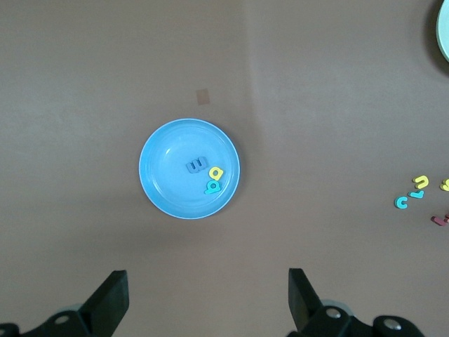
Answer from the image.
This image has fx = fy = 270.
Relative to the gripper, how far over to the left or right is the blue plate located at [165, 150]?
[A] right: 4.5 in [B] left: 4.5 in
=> B
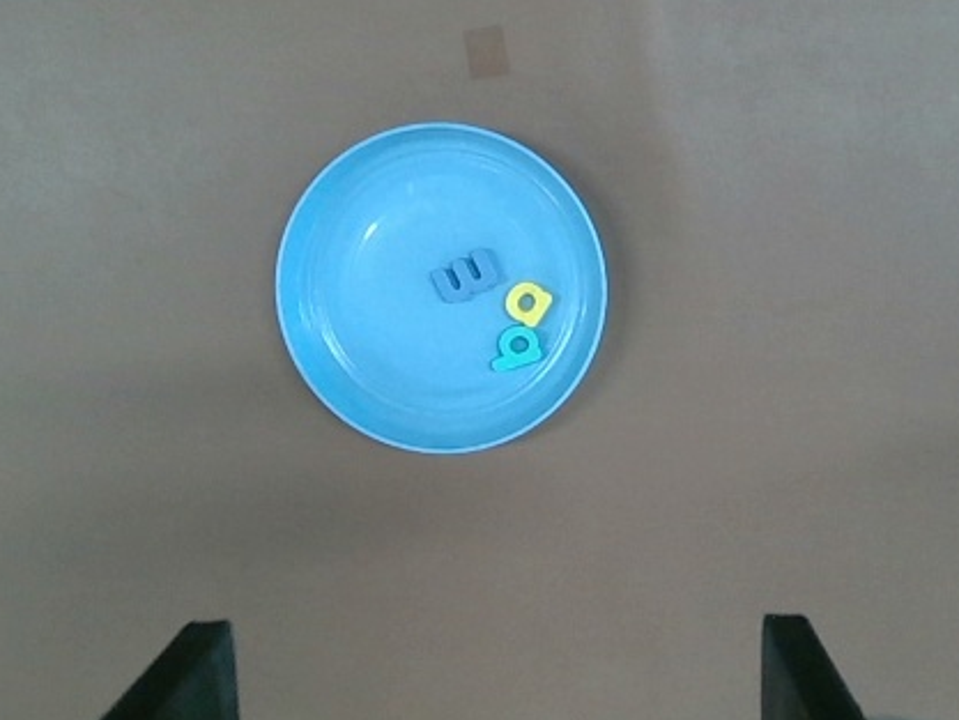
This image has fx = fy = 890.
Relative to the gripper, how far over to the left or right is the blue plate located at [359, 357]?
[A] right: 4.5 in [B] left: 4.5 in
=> B
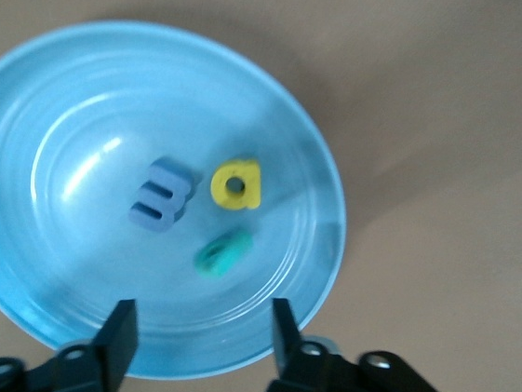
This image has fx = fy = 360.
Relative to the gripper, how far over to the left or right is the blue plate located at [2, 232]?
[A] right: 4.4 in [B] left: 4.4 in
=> B
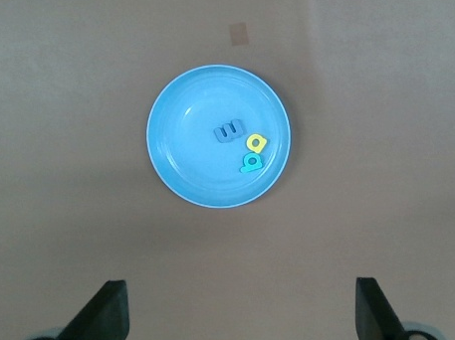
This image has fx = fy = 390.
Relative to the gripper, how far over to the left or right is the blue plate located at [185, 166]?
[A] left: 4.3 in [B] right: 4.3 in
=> A
